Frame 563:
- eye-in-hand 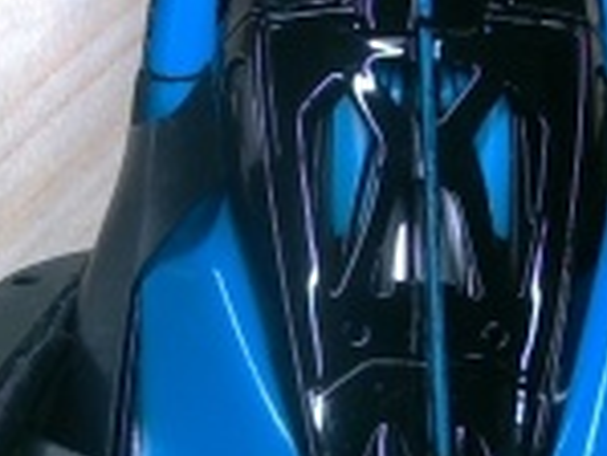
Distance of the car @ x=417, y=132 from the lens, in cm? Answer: roughly 7.7 cm
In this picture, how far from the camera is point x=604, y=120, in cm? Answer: roughly 8.3 cm
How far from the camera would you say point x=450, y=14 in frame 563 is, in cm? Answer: roughly 8.2 cm
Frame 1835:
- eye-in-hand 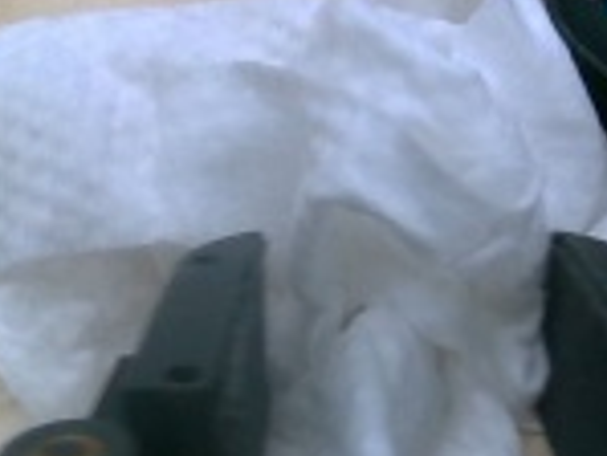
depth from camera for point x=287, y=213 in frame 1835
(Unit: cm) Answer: roughly 9.5 cm
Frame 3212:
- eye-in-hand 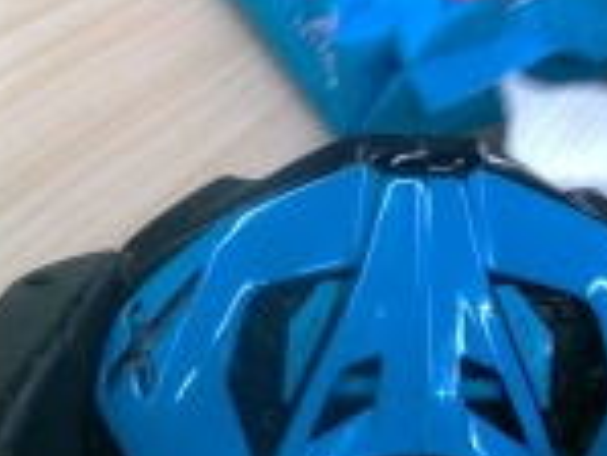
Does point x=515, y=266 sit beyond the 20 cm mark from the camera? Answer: no
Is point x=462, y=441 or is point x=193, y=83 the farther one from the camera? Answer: point x=193, y=83
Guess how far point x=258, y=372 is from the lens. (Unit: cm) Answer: roughly 7.8 cm
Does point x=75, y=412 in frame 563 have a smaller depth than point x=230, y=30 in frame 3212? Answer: yes
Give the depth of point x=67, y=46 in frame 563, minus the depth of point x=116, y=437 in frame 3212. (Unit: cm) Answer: 5.6 cm
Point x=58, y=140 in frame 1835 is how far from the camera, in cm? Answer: roughly 10.1 cm
